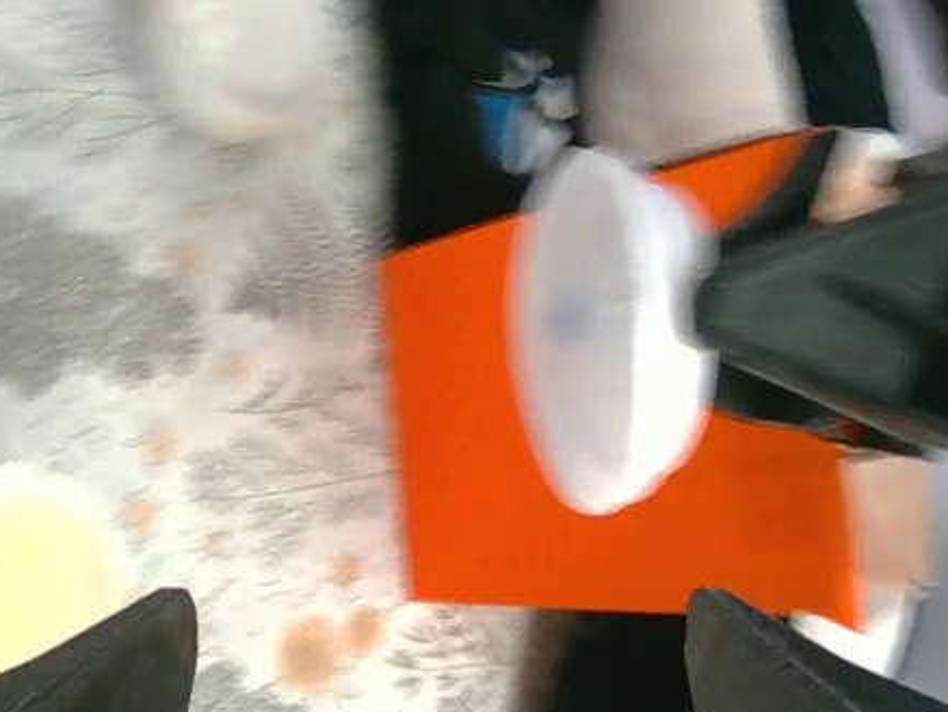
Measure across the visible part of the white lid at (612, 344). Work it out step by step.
Actual span ≈ 8.7 cm
Endpoints: (609, 156), (615, 511)
Span in pixels = √((615 − 609)² + (511 − 156)²) = 355 px
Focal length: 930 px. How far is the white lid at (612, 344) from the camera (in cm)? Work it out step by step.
Depth = focal length × actual span ÷ span in pixels = 930 × 8.7 ÷ 355 = 22.8 cm
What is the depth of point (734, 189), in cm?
40.6
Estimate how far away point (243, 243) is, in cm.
49.4
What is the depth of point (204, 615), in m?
0.468
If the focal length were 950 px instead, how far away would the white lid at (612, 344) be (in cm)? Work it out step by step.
Depth = focal length × actual span ÷ span in pixels = 950 × 8.7 ÷ 355 = 23.3 cm
